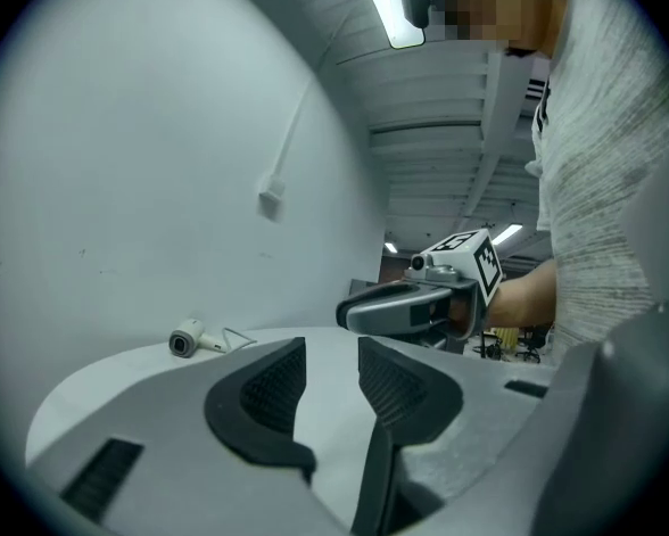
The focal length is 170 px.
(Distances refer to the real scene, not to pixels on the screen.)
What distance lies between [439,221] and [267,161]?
11.419 feet

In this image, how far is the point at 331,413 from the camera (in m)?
0.293

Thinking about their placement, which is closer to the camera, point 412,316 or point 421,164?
point 412,316

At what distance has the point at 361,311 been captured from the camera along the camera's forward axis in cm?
13.3

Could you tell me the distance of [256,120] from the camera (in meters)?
0.491

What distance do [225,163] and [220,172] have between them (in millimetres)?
39

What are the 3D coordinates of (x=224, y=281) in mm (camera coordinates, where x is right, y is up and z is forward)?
(-371, -50, 525)

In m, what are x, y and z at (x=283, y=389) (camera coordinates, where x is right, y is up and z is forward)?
(-0.030, -0.073, 0.089)

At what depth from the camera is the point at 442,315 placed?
0.146 metres

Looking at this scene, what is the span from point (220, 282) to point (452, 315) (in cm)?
61.3

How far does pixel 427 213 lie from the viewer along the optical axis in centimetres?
292.0

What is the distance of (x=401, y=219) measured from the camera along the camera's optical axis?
131.78 inches

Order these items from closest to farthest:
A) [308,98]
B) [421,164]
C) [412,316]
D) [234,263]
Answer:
[412,316]
[234,263]
[308,98]
[421,164]

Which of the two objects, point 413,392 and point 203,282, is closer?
point 413,392

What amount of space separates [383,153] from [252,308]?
1.851 metres

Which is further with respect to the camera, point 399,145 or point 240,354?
point 399,145

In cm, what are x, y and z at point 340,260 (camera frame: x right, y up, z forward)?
(4.5, 5.8, 124.1)

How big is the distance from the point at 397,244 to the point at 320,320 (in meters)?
4.024

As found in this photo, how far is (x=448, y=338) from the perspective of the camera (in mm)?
149

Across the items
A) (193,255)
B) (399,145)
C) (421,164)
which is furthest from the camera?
(421,164)

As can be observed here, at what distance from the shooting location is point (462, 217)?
2.593m

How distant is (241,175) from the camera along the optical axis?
20.00 inches

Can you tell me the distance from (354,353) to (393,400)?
58.9cm
